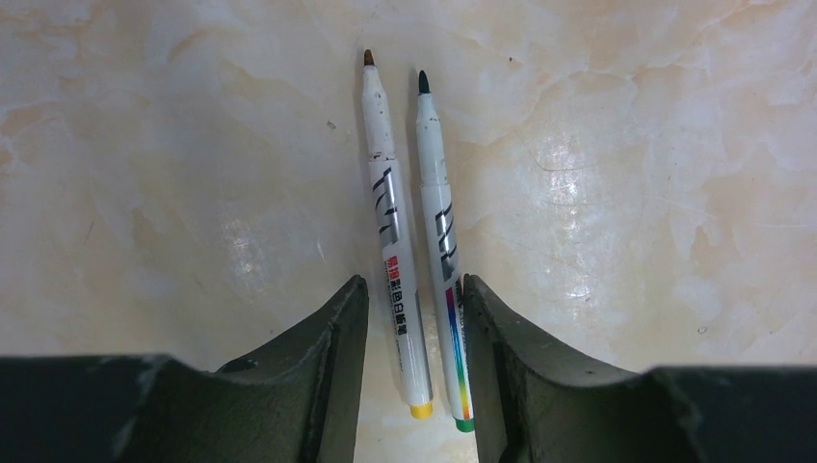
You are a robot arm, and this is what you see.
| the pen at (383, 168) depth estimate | 136 millimeters. |
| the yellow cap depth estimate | 158 millimeters. |
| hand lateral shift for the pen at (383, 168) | Left by 10 millimeters. |
